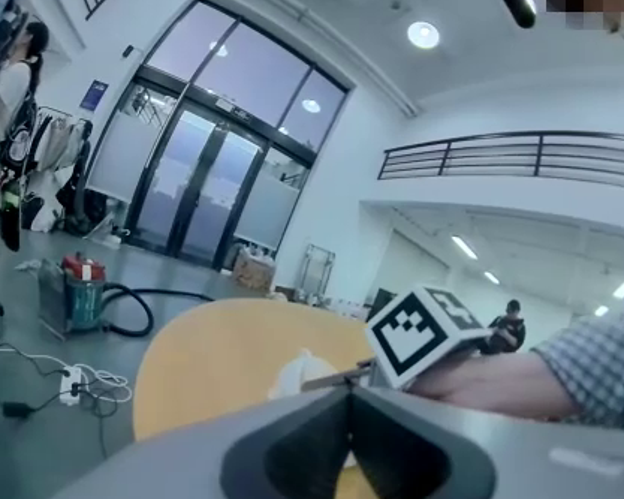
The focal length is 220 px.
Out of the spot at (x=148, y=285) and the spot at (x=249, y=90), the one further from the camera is the spot at (x=249, y=90).
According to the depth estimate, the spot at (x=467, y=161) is 2.74 m from the camera.
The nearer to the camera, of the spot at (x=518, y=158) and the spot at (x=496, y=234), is the spot at (x=518, y=158).
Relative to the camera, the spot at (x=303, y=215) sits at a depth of 3.72 m.
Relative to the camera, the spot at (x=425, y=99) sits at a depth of 3.72 m.
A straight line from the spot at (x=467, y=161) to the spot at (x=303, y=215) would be 2.64 m long.
